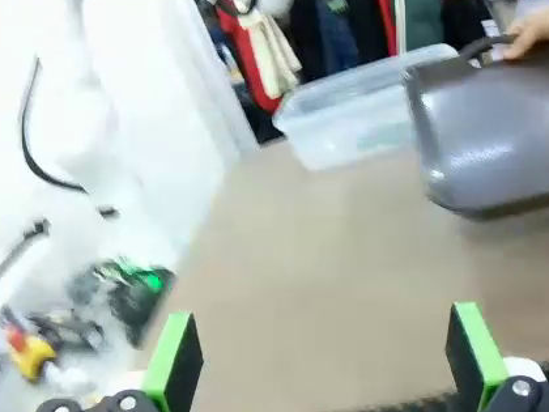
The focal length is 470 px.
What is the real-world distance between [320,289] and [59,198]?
63.96 inches

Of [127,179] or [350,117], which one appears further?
[127,179]

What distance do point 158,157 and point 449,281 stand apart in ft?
5.847

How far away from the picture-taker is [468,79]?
59.0 cm

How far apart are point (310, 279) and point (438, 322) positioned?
0.589ft

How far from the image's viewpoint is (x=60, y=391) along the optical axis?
748 mm

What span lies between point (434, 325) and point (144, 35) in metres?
1.786

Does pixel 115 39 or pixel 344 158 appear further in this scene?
pixel 115 39

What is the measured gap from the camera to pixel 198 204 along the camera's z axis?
7.029 feet

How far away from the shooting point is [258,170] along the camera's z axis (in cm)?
92.1

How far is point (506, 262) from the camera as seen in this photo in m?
0.421

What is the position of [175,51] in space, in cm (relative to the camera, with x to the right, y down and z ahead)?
(-42.6, -64.6, 189.5)

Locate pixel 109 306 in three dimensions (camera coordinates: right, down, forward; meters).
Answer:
(-0.342, 0.208, 0.918)

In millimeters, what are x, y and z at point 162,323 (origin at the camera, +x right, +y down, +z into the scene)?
(-145, 152, 586)

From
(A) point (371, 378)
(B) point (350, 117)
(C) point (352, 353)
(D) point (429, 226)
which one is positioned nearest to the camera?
(A) point (371, 378)

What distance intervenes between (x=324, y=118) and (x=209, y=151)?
4.452 ft

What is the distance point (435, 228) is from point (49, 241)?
3.721 ft

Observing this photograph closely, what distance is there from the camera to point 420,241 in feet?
1.682

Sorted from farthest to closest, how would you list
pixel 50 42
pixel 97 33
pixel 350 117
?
pixel 97 33 > pixel 50 42 > pixel 350 117

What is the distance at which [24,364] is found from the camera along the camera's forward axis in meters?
0.812

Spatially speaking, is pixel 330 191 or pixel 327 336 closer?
pixel 327 336

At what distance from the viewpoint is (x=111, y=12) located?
1792mm

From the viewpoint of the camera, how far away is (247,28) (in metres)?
1.890
